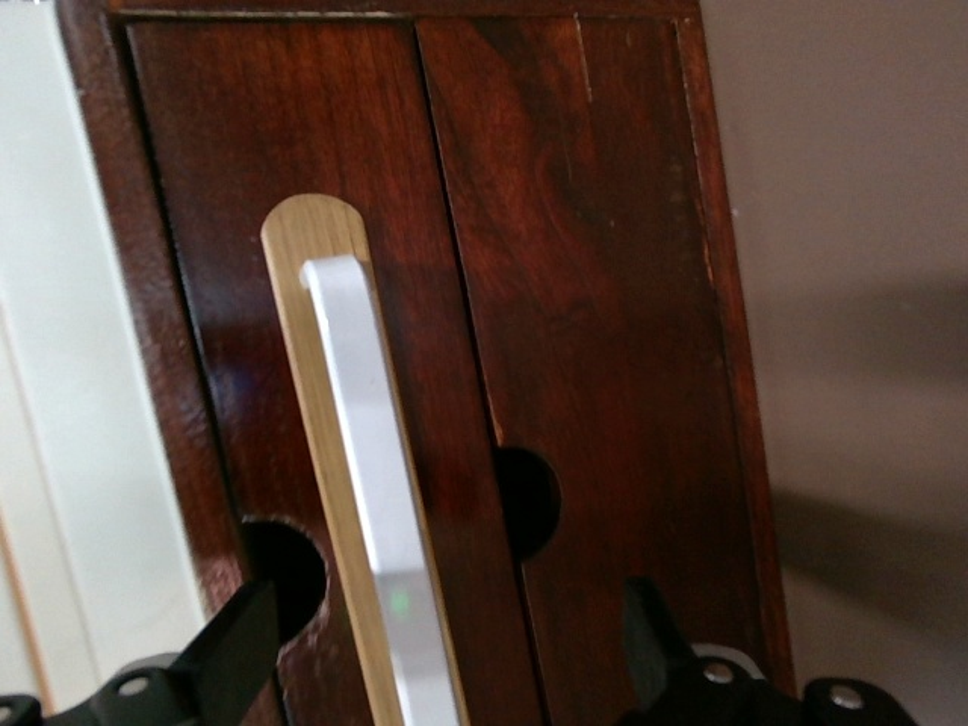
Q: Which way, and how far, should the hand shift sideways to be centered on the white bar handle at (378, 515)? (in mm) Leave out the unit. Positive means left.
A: 16
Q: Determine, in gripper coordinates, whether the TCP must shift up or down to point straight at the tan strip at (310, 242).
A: up
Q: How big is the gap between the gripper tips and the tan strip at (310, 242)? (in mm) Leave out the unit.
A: 97
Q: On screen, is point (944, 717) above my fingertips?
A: no
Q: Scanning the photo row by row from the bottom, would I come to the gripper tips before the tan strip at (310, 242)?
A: yes
